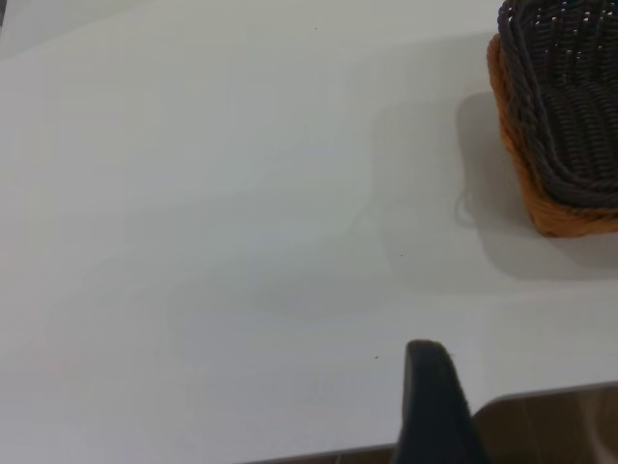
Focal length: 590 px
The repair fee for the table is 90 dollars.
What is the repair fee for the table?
90 dollars

Which is the more faraway one, point (315, 300) or point (446, 73)?
Point (446, 73)

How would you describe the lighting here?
Soft and somewhat dim

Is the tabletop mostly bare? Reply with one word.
Yes

Measure the nested baskets at (564, 116) to point (505, 161), straight line.
7.1 centimeters

So how far away from us is point (357, 130) in this picture?
57.2 centimeters

How far is the nested baskets at (564, 116) from me, looking through this camera?
48.8 centimeters

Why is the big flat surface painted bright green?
The surface isn't green; it's a pale white or light grey.

